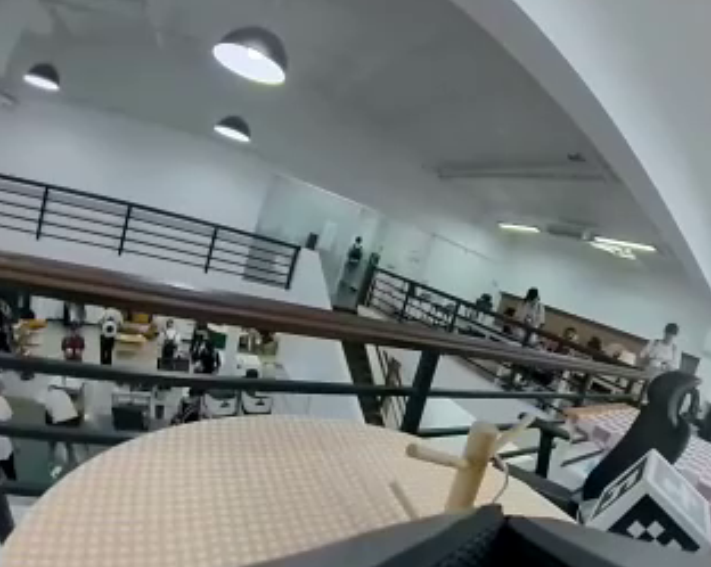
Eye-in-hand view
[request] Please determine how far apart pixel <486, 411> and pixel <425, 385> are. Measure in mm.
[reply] 2721 mm.
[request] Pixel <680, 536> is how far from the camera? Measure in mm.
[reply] 97 mm.
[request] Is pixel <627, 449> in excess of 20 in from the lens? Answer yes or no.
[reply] Yes.
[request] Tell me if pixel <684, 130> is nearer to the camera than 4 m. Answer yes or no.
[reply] Yes.
